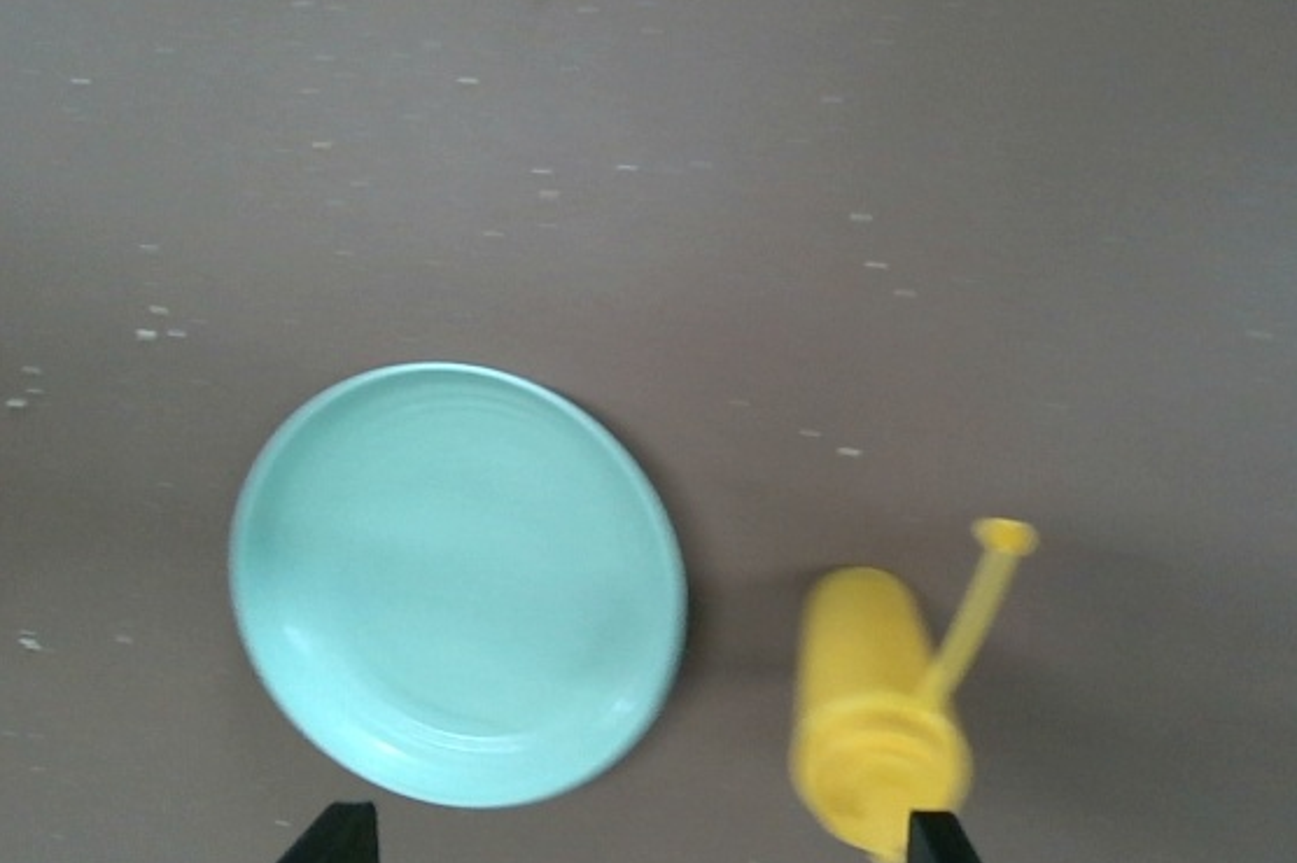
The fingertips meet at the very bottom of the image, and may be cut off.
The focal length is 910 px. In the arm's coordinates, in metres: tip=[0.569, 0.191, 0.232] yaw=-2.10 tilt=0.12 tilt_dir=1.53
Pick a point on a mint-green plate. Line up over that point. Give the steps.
Mint-green plate: at (458, 572)
Going straight down, the gripper lands at: (739, 543)
Offset right in the image ~ -0.126 m
Offset up in the image ~ -0.014 m
Image right, in the arm's axes = (cos(yaw), sin(yaw)) = (cos(-2.10), sin(-2.10)) = (-0.505, -0.863)
Image up, in the arm's axes = (-sin(yaw), cos(yaw)) = (0.863, -0.505)
Move = offset right * image right + offset up * image up = -0.126 * (-0.505, -0.863) + (-0.014) * (0.863, -0.505) = (0.052, 0.116) m
Target = tip + move = (0.569, 0.191) + (0.052, 0.116) = (0.621, 0.307) m
Distance to move = sqrt(0.052**2 + 0.116**2) = 0.127 m
Lined up before moving (within 0.02 m)? 0.127 >= 0.02, so no
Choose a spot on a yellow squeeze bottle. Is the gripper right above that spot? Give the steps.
Yellow squeeze bottle: at (878, 754)
Going straight down, the gripper lands at: (739, 543)
Offset right in the image ~ 0.048 m
Offset up in the image ~ -0.027 m
Image right, in the arm's axes = (cos(yaw), sin(yaw)) = (cos(-2.10), sin(-2.10)) = (-0.505, -0.863)
Image up, in the arm's axes = (-sin(yaw), cos(yaw)) = (0.863, -0.505)
Move = offset right * image right + offset up * image up = 0.048 * (-0.505, -0.863) + (-0.027) * (0.863, -0.505) = (-0.048, -0.028) m
Target = tip + move = (0.569, 0.191) + (-0.048, -0.028) = (0.521, 0.163) m
Distance to move = sqrt((-0.048)**2 + (-0.028)**2) = 0.056 m
Lined up (within 0.02 m)? 0.056 >= 0.02, so no
